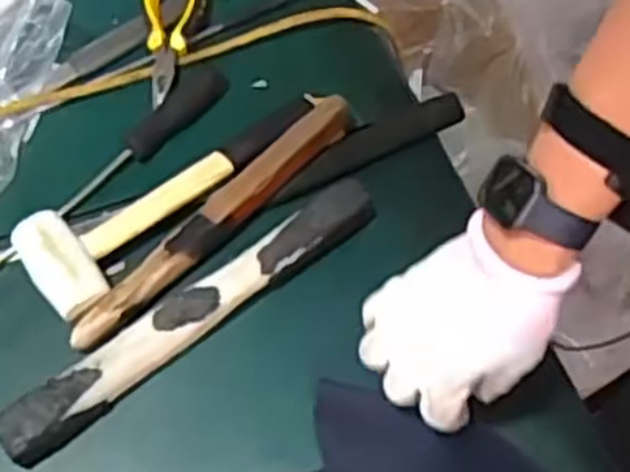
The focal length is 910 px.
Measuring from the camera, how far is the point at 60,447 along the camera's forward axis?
638mm

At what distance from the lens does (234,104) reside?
0.78m

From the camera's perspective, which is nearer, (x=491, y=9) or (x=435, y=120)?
(x=435, y=120)

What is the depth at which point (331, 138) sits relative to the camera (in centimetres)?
74.1

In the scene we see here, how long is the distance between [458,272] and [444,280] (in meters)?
0.01

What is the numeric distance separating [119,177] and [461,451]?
343 mm

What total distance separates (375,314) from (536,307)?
0.368 feet

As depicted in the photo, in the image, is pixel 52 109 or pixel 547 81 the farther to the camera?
pixel 547 81

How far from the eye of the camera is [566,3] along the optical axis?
1.96 m

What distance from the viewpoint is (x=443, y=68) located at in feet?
4.41

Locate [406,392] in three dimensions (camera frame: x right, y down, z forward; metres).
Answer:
(0.058, 0.099, 0.574)

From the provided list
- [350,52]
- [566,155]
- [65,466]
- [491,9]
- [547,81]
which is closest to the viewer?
[566,155]

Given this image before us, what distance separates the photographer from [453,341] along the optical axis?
0.55 metres

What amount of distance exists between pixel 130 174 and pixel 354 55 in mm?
227

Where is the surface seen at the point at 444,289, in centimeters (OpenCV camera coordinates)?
(8.0, 3.3, 56.6)

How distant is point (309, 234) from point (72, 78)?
0.27 m

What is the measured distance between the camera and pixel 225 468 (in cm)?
64.3

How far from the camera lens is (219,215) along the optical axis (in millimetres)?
692

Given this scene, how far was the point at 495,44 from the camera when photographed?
4.204ft

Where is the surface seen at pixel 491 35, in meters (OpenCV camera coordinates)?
(0.241, -0.274, 1.259)

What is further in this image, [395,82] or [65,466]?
[395,82]

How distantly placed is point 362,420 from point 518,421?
0.366ft

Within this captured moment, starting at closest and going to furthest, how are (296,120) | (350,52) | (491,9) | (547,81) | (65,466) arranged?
1. (65,466)
2. (296,120)
3. (350,52)
4. (547,81)
5. (491,9)
